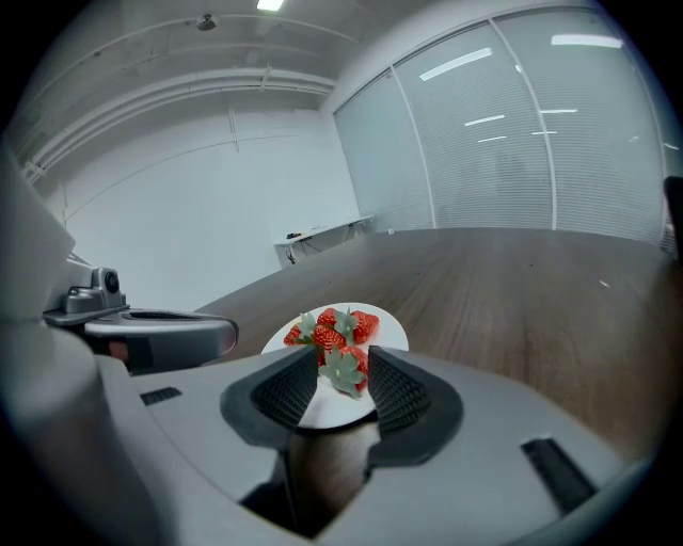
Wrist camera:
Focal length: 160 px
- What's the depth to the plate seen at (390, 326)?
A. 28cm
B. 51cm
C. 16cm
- C. 16cm
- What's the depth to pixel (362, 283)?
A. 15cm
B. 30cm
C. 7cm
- B. 30cm
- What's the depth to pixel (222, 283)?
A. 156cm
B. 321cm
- A. 156cm
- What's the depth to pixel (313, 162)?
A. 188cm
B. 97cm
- A. 188cm
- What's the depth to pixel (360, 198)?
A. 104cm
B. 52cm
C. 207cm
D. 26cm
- C. 207cm
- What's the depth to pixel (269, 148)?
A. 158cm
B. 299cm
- A. 158cm
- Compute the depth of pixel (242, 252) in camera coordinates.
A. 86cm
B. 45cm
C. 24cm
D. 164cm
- D. 164cm
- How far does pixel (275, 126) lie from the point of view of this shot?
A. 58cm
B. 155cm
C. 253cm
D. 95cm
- B. 155cm
